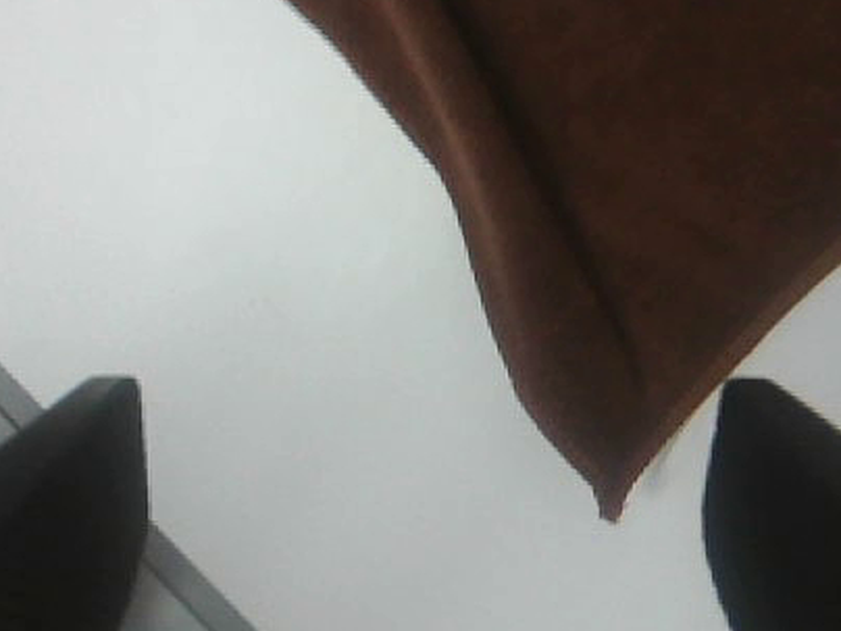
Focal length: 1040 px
**Question:** Along the approach axis, how far is the darker cloth @ (783,40) ahead of the jaws?
A) 0.30 metres B) 0.11 metres C) 0.50 metres D) 0.18 metres
**Answer:** B)

**Question:** How much should the claw move across and up or down to aim at the darker cloth @ (783,40)?
A) right 0.07 metres, down 0.02 metres B) right 0.07 metres, up 0.02 metres C) left 0.07 metres, up 0.02 metres D) left 0.07 metres, down 0.02 metres
**Answer:** B)

